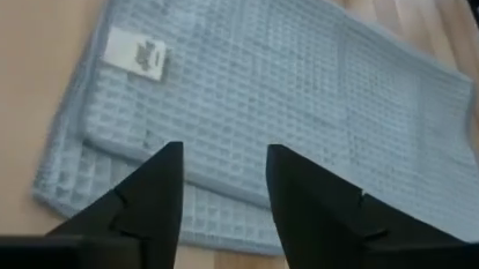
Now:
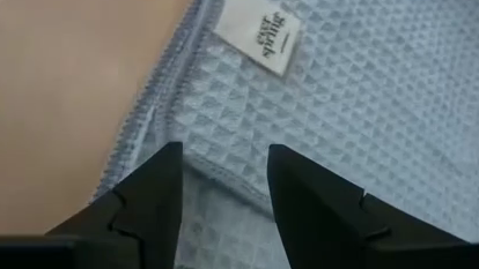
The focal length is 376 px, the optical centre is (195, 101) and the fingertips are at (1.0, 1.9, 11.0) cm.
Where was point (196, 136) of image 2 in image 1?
[102, 128]
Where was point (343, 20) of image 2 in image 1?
[203, 37]
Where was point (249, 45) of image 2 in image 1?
[131, 65]
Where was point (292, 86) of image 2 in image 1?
[171, 86]
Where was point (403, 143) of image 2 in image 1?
[276, 113]
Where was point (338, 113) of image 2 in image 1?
[214, 99]
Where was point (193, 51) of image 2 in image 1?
[91, 75]
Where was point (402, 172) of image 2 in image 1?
[279, 133]
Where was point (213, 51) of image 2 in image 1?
[105, 72]
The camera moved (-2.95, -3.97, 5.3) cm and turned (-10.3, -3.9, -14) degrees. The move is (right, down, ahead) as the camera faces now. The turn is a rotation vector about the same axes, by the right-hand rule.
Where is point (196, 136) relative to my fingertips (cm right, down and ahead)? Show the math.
Match in image 1: (102, 128)
Lens distortion: small
Corrected for the turn = (102, 128) rotated by (10.3, 3.9, 14) degrees = (132, 41)
Parallax in y = 41 - 136 = -95 px
Pixels from centre = 41 - 101 = -60 px
Depth = (focal length · move down - pixels from centre · move ahead) / parallax = (376 · (-3.97) - (-60) · 5.3) / (-95) = (-1492.72 - (-318)) / (-95) = -1174.72 / (-95) = 12.4 cm
Right of the camera = (x - centre x) · depth / focal length = (196 - 195) · 12.4 / 376 = 0.0 cm
Down from the camera = (y - centre y) · depth / focal length = (136 - 101) · 12.4 / 376 = 1.2 cm
Offset = (right, down, depth) - fingertips = (0.0, 1.2, 12.4) - (1.0, 1.9, 11.0) = (-1.0, -0.7, 1.4) cm
Between the fingers? no
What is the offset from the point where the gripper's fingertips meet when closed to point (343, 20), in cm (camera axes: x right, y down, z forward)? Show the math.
Match in image 1: (203, 37)
Lens distortion: small
Corrected for the turn = (203, 37) rotated by (10.3, 3.9, 14) degrees = (254, -28)
Parallax in x = 254 - 343 = -89 px
Pixels from centre = 254 - 195 = 59 px
Depth = (focal length · move right - pixels from centre · move ahead) / parallax = (376 · (-2.95) - 59 · 5.3) / (-89) = (-1109.2 - 312.7) / (-89) = -1421.9 / (-89) = 16.0 cm
Right of the camera = (x - centre x) · depth / focal length = (343 - 195) · 16.0 / 376 = 6.3 cm
Down from the camera = (y - centre y) · depth / focal length = (20 - 101) · 16.0 / 376 = -3.4 cm
Offset = (right, down, depth) - fingertips = (6.3, -3.4, 16.0) - (1.0, 1.9, 11.0) = (5.3, -5.3, 5.0) cm
Between the fingers? no
